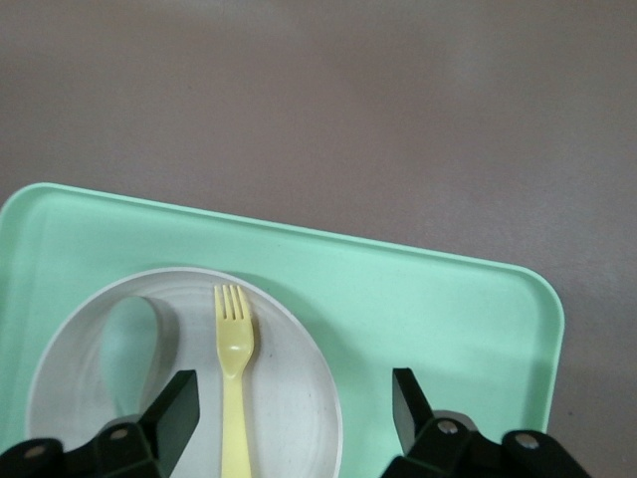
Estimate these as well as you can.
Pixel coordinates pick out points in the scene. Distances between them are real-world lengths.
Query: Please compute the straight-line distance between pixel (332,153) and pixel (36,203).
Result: 211 millimetres
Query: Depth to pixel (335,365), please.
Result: 254 millimetres
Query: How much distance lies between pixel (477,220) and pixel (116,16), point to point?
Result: 290 millimetres
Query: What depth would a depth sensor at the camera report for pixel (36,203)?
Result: 268 millimetres
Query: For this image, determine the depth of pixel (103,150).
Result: 271 millimetres
